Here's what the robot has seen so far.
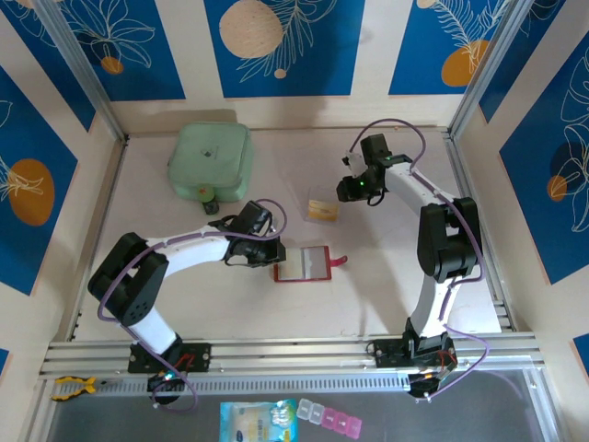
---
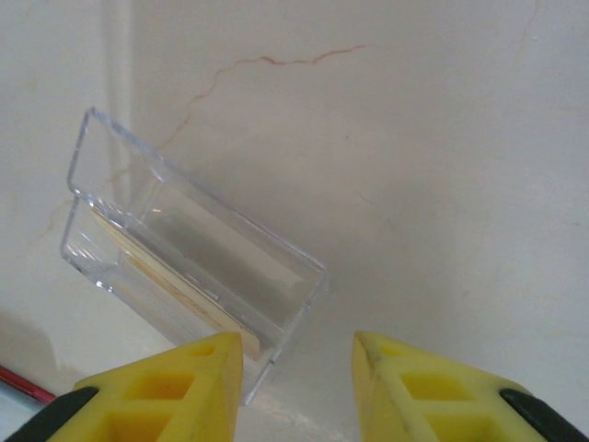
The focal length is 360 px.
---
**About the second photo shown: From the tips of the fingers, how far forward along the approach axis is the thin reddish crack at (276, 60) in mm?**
118 mm

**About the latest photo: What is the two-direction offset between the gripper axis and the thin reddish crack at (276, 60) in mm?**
10 mm left, 63 mm up

